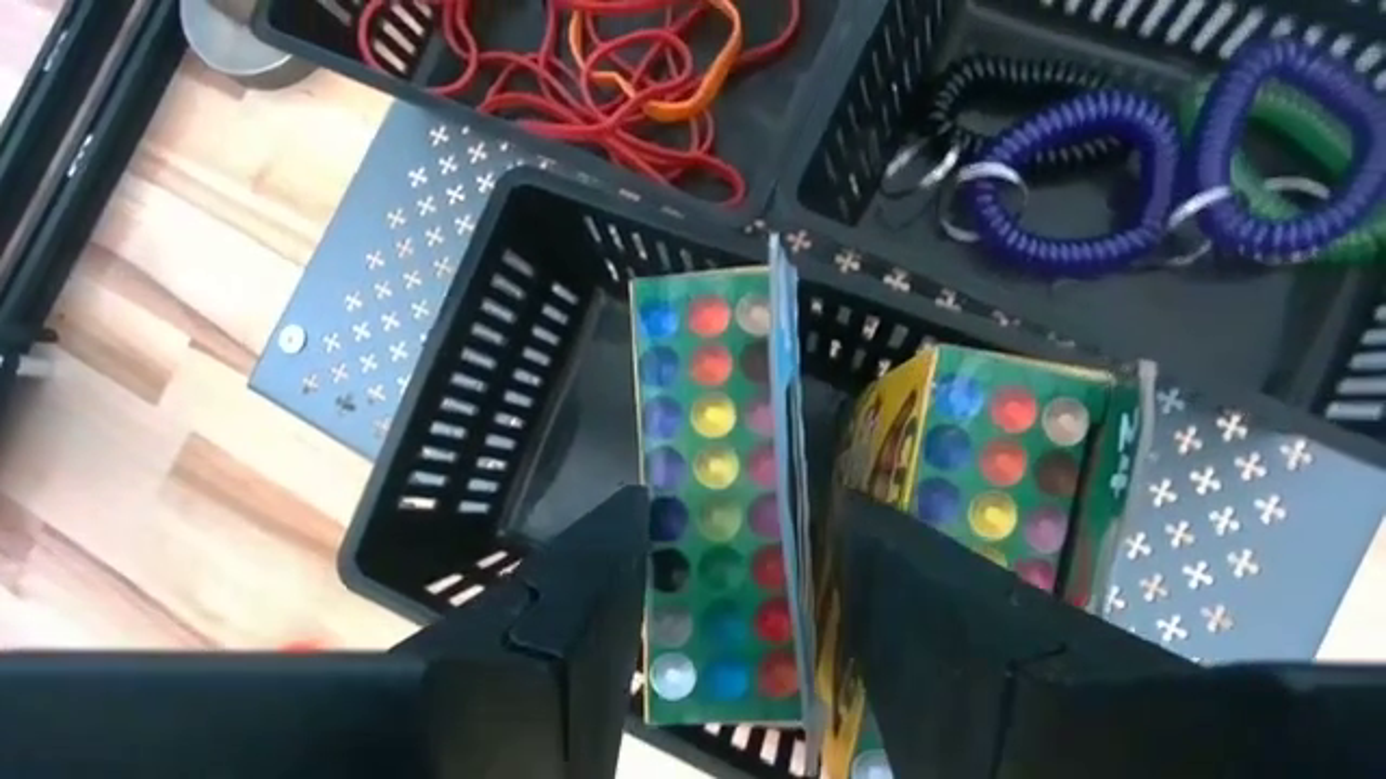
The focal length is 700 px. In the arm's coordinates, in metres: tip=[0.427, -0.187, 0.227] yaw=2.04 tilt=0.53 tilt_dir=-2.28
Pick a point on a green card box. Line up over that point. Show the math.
Green card box: pixel (709, 468)
Where the gripper would land: (755, 513)
Offset right in the picture ~ -0.007 m
Offset up in the picture ~ 0.007 m
Picture right, in the arm's axes = (cos(yaw), sin(yaw)) = (cos(2.04), sin(2.04)) = (-0.452, 0.892)
Picture up, in the arm's axes = (-sin(yaw), cos(yaw)) = (-0.892, -0.452)
Move = offset right * picture right + offset up * picture up = -0.007 * (-0.452, 0.892) + 0.007 * (-0.892, -0.452) = (-0.003, -0.009) m
Goal = tip + move = (0.427, -0.187) + (-0.003, -0.009) = (0.424, -0.196) m
Length of the move = sqrt((-0.003)**2 + (-0.009)**2) = 0.009 m
Lined up before moving (within 0.02 m)? 0.009 < 0.02, so yes
